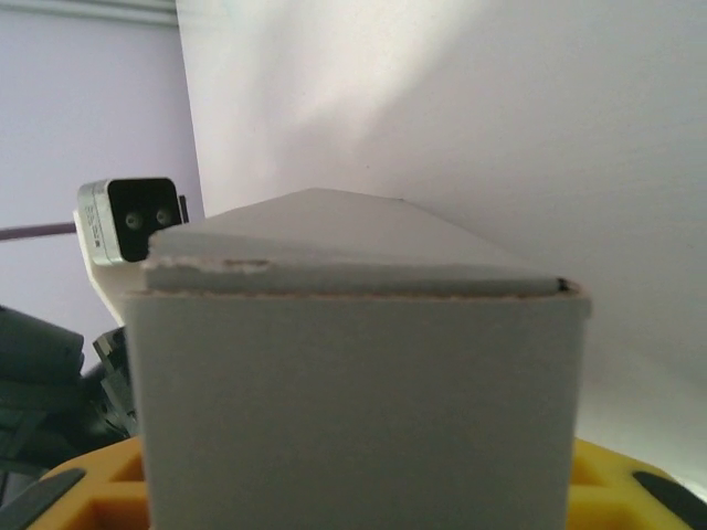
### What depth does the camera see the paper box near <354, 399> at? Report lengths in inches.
Roughly 1.9 inches.

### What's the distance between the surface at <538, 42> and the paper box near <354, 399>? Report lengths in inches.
Roughly 4.7 inches.

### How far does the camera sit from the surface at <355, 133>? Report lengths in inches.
Roughly 8.7 inches.

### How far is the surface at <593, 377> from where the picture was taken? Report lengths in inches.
Roughly 4.8 inches.

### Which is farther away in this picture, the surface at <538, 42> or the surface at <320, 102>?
The surface at <320, 102>.

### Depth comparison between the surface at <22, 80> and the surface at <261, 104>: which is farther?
The surface at <22, 80>.

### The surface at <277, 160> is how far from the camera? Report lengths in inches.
Roughly 13.1 inches.

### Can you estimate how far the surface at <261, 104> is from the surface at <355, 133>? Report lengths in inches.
Roughly 6.5 inches.

